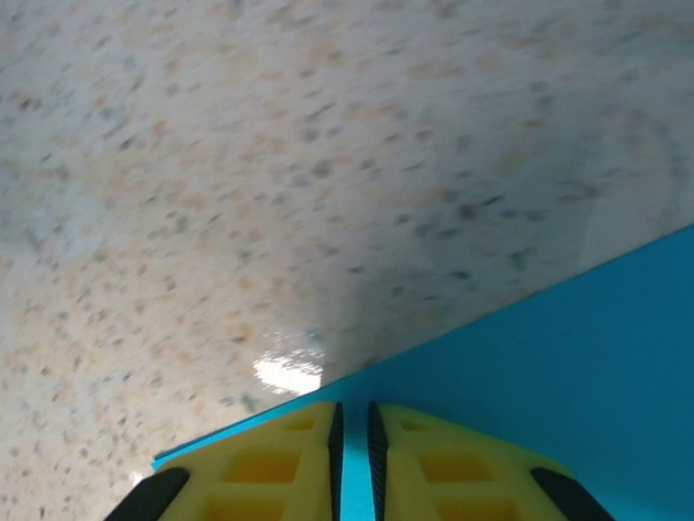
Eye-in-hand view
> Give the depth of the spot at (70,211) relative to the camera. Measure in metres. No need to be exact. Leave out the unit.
0.11
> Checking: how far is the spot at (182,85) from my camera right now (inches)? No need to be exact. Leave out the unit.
4
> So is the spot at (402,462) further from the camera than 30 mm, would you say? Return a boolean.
True
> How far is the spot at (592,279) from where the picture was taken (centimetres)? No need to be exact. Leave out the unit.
7
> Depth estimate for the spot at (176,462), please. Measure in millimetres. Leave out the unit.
65
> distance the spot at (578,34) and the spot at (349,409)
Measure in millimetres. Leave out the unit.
82
